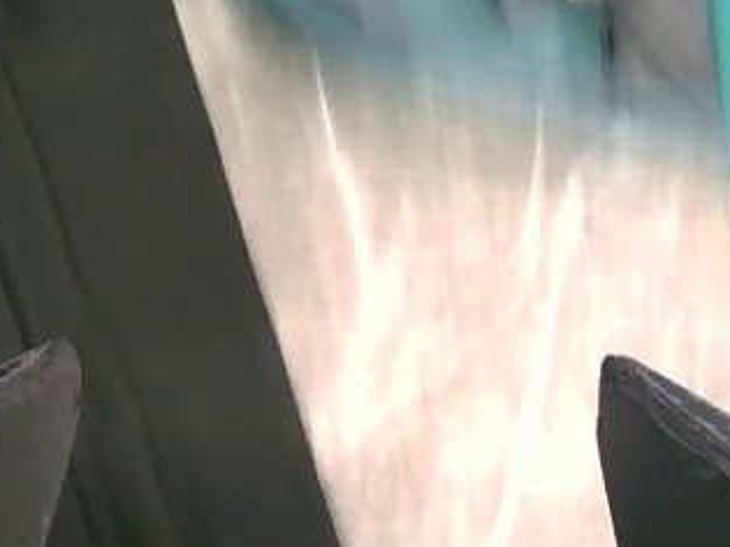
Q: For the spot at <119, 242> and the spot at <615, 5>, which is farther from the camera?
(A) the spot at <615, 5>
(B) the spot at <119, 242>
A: A
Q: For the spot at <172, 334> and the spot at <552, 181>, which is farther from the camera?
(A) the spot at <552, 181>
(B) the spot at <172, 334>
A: A
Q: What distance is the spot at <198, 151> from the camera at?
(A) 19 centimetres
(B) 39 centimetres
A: B
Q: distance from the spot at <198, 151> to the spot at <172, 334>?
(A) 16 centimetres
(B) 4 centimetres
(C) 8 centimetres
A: C
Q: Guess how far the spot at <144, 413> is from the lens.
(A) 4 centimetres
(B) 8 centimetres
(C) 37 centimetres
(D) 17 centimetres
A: C
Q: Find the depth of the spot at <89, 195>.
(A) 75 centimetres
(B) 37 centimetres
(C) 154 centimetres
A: B
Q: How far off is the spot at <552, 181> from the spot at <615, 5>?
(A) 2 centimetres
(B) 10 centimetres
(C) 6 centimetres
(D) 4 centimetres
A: B
